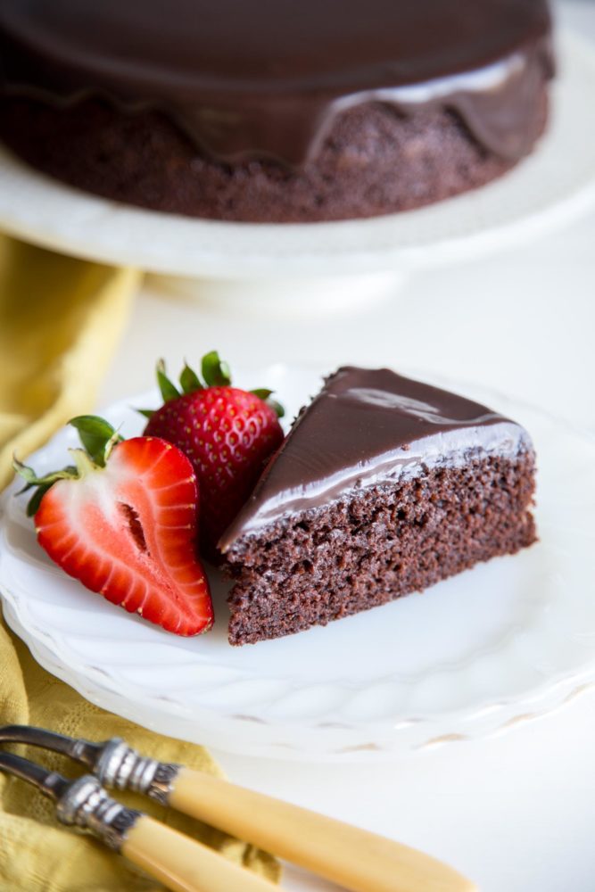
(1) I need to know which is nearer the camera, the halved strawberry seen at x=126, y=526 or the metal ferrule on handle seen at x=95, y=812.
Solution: metal ferrule on handle
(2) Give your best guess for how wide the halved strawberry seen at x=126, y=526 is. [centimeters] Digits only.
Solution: 4.1
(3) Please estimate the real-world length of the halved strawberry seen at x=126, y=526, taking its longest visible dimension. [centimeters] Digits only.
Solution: 6.2
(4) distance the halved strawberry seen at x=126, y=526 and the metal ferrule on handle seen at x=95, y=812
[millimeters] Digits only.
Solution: 84
